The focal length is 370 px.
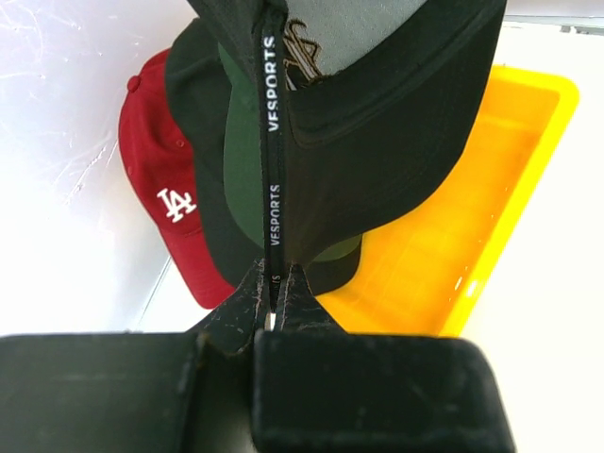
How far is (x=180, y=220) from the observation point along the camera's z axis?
13.68 inches

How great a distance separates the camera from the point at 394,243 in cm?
35.0

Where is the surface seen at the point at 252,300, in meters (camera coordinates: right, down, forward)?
(-0.012, 0.019, 0.100)

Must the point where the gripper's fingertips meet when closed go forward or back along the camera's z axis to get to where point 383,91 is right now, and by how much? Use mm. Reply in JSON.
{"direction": "forward", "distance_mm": 22}

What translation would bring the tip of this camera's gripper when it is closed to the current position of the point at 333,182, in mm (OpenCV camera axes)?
(25, -41, 44)

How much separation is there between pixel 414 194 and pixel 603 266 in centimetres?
16.9

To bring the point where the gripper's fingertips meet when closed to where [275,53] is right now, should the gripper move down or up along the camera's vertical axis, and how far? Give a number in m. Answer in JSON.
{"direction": "up", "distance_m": 0.059}

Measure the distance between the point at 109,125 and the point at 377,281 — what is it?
1.074 ft

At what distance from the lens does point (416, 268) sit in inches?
13.22

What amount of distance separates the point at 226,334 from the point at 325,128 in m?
0.117

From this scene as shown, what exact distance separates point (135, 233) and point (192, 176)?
19.3cm

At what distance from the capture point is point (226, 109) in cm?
28.0

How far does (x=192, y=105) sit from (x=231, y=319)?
0.842 feet

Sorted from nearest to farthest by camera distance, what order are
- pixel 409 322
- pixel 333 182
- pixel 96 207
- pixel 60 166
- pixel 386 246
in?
pixel 333 182, pixel 409 322, pixel 386 246, pixel 60 166, pixel 96 207

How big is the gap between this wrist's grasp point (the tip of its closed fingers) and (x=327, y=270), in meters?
0.175

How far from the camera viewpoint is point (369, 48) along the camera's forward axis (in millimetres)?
167

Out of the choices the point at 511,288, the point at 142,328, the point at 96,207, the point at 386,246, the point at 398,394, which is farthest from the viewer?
the point at 142,328

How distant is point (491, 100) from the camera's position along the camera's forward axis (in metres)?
0.305

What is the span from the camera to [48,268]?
1.364 ft

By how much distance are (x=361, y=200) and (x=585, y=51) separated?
0.261m

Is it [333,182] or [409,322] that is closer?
[333,182]

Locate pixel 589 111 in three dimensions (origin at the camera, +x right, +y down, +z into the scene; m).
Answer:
(0.239, -0.096, 0.297)

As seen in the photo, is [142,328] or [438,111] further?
[142,328]

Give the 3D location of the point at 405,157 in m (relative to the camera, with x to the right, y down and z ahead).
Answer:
(0.063, -0.041, 0.210)

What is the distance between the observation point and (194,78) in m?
0.290

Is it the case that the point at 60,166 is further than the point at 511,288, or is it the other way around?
the point at 60,166

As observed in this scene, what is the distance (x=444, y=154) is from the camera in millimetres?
218
